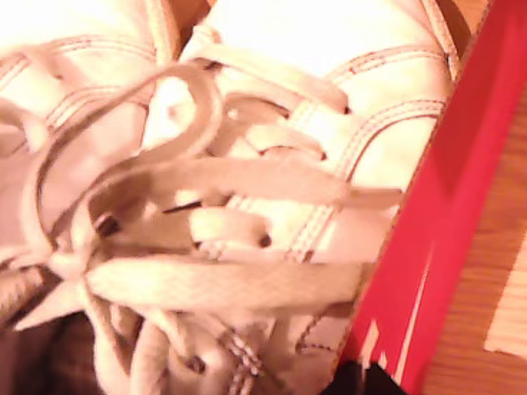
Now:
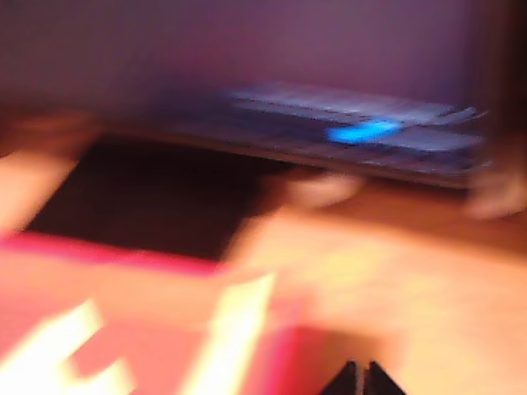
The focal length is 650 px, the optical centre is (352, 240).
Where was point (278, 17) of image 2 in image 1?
out of view
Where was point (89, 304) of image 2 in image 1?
out of view
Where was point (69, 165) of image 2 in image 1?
out of view
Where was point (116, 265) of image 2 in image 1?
out of view
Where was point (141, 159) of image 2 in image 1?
out of view
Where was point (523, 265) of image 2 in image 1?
out of view
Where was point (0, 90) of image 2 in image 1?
out of view
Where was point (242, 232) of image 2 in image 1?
out of view
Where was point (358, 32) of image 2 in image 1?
out of view
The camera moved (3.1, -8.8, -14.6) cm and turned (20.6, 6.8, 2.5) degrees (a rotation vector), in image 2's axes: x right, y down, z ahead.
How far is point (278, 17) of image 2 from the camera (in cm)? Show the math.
In image 1: out of view, so can't triangulate
Depth by eye ≈ 30.9 cm
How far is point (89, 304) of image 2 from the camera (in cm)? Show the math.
In image 1: out of view, so can't triangulate
Depth by eye ≈ 33.4 cm
